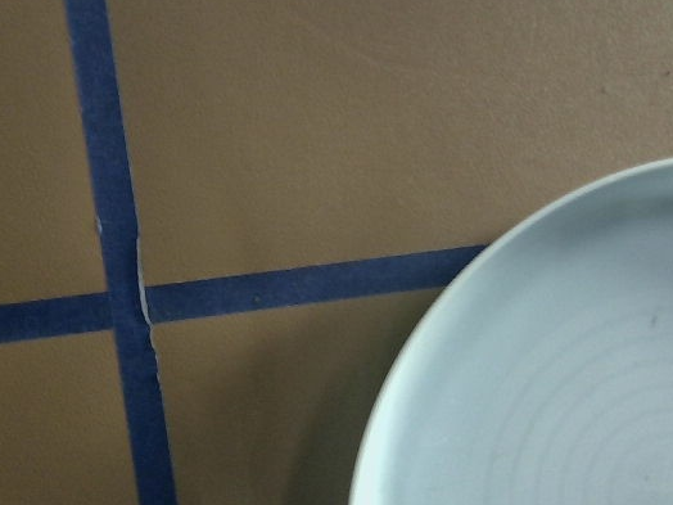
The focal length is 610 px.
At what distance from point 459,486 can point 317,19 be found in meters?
0.14

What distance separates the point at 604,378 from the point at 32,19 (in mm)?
192

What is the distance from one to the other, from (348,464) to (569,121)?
0.393ft

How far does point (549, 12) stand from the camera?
177 mm

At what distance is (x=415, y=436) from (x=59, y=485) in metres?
0.10

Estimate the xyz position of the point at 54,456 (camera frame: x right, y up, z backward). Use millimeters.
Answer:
(-80, -58, -166)

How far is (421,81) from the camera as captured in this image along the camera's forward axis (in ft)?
0.56

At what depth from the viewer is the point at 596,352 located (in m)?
0.18

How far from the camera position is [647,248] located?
183 mm

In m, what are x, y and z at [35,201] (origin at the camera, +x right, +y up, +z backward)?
(-0.082, 0.014, -0.161)

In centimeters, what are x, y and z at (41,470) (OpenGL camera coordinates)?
(-8.3, -6.2, -16.6)

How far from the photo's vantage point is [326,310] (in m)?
0.17

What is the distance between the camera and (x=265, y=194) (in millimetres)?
166

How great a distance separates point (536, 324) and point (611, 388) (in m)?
0.03

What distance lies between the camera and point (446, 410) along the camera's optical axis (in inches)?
7.11

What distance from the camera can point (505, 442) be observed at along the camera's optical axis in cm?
18.4

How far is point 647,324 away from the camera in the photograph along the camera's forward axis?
187mm

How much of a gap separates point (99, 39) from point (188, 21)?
0.080ft
